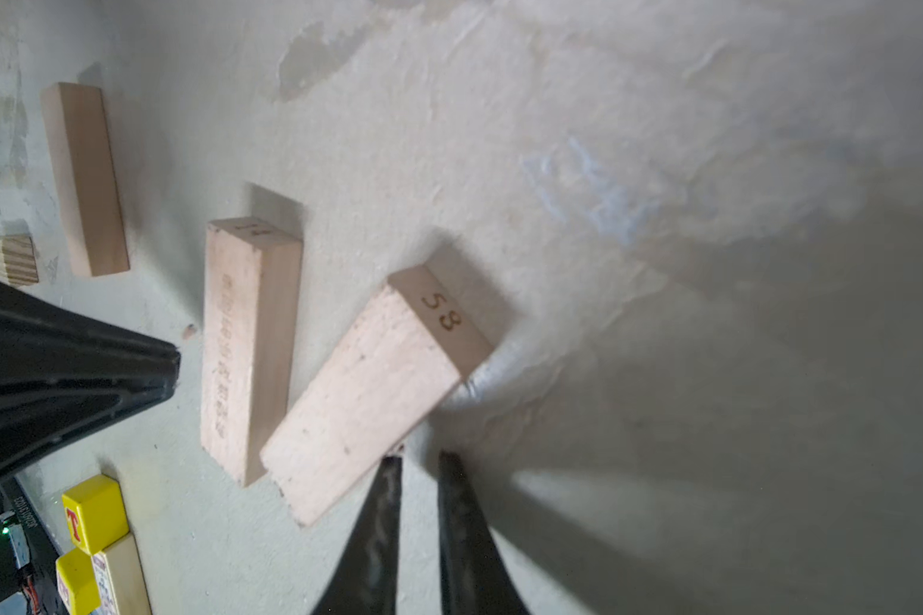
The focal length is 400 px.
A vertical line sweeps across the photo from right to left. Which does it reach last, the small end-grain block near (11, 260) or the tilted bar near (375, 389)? the small end-grain block
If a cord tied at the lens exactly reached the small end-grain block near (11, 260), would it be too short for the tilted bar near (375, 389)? no
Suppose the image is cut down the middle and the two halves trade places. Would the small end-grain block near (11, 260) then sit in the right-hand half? yes
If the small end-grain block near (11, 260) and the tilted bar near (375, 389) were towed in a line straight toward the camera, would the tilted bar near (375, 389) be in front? yes
